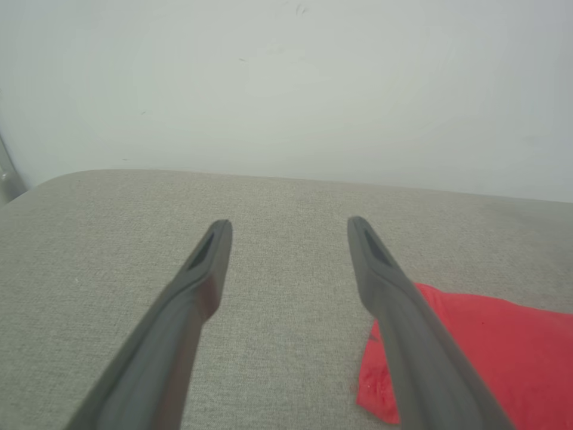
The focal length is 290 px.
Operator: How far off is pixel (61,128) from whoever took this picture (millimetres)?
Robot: 662 mm
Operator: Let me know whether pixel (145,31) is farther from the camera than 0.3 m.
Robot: yes
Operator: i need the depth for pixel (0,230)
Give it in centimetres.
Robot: 35.4 cm
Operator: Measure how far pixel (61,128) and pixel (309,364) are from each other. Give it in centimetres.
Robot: 74.6 cm
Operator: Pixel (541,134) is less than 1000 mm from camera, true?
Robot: yes
